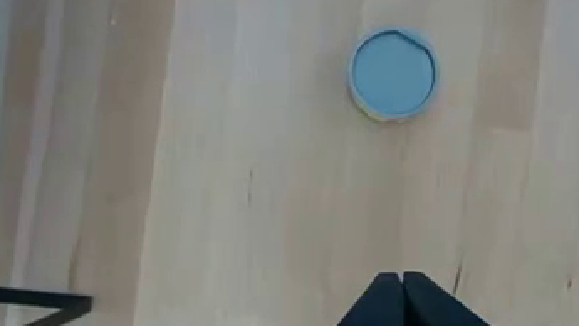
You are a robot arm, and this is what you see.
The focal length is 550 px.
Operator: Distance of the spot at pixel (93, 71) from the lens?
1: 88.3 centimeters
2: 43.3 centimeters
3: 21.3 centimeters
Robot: 2
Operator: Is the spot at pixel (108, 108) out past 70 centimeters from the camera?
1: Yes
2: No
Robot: 2
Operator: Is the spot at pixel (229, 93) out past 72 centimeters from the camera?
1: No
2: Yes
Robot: 1
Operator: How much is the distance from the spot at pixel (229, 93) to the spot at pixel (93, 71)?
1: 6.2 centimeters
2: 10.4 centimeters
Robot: 2
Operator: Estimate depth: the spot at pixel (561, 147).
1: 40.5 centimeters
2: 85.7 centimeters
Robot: 1
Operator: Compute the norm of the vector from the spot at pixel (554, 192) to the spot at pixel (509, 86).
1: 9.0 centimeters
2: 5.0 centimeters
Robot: 1
